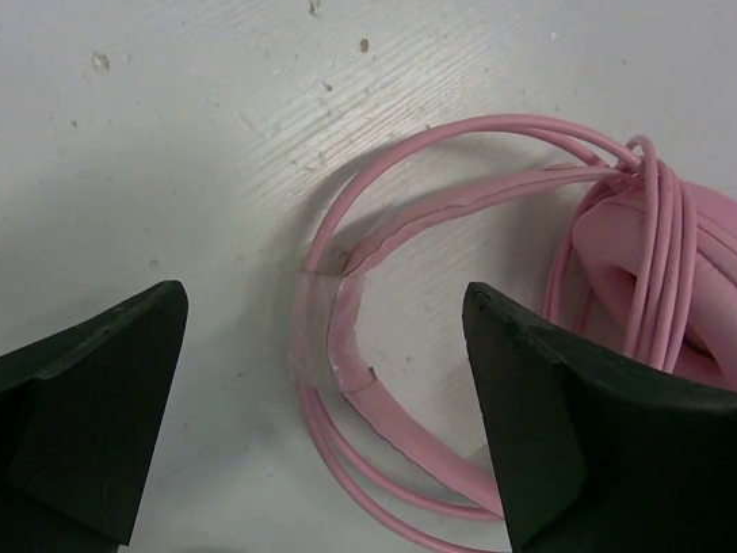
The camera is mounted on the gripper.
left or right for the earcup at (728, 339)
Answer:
right
